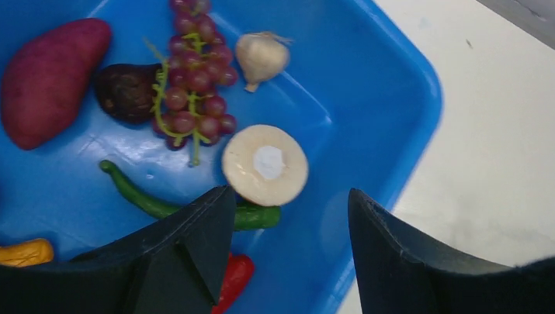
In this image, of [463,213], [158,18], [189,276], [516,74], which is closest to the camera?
[189,276]

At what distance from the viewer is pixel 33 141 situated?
251 mm

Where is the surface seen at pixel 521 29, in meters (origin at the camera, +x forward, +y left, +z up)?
(0.498, -0.382, 0.200)

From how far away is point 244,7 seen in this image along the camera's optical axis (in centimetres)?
31.7

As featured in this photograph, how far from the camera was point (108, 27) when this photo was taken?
28.3 centimetres

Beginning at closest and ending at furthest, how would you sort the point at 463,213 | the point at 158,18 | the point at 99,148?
the point at 99,148
the point at 158,18
the point at 463,213

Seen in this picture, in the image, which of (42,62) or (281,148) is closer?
(42,62)

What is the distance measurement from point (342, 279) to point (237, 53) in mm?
215

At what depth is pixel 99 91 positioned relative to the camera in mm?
268

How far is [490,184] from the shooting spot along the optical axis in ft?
1.49

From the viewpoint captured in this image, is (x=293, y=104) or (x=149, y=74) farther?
(x=293, y=104)

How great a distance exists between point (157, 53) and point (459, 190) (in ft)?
1.31

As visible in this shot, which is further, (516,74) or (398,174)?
(516,74)

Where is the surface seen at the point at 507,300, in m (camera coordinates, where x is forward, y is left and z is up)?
(0.037, -0.026, -0.017)

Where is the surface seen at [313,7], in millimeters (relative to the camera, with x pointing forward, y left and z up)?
(271, -30, 121)

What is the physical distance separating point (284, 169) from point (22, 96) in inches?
7.89

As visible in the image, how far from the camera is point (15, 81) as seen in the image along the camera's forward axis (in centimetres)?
24.0

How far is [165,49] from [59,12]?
0.270ft

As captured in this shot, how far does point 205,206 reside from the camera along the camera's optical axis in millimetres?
116

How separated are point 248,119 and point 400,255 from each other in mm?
279

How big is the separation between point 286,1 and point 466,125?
31.6 centimetres

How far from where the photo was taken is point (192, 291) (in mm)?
99

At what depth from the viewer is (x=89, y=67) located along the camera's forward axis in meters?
0.27
